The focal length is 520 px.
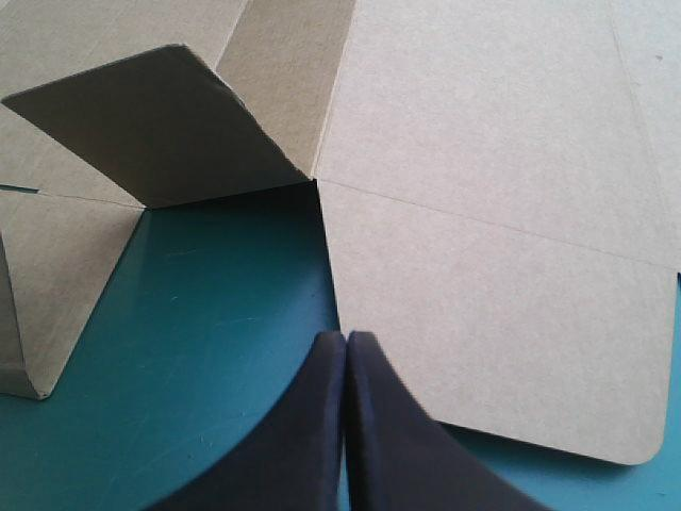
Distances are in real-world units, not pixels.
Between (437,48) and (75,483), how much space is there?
0.33m

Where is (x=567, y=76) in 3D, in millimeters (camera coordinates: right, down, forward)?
(152, -103, 352)

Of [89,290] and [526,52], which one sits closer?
[89,290]

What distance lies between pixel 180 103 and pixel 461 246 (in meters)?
0.15

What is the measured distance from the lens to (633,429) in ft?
0.70

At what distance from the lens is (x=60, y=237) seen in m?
0.27

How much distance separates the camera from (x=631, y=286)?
254mm

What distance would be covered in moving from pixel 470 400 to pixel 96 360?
0.16 meters

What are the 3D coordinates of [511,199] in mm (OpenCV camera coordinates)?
(94, -17, 287)

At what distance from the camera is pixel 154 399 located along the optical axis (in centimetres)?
22.1

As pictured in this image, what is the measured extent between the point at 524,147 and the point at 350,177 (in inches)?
4.15

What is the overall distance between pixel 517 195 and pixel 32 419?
253 mm

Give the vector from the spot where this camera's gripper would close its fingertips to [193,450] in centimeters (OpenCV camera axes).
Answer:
(-5.9, 5.4, 8.6)

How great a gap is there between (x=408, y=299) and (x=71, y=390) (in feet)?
0.49

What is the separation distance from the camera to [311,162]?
11.89 inches

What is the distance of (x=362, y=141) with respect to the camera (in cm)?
31.5

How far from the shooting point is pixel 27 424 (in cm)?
21.4

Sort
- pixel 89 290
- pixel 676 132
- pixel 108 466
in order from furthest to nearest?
pixel 676 132
pixel 89 290
pixel 108 466

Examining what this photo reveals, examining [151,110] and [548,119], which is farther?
[548,119]

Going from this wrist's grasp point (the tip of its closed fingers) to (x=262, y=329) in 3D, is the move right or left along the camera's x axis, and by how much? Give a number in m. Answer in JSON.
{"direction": "left", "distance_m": 0.037}

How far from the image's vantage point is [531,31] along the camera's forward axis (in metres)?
0.38

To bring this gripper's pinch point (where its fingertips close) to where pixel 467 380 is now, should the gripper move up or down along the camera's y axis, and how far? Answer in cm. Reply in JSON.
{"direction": "down", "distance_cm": 3.1}

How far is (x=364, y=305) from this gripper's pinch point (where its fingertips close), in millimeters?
122

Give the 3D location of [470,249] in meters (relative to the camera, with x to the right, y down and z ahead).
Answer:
(0.066, 0.010, 0.266)

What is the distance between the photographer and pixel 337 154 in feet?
1.01

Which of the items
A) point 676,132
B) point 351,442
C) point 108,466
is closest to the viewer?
point 351,442

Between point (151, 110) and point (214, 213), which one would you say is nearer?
point (151, 110)
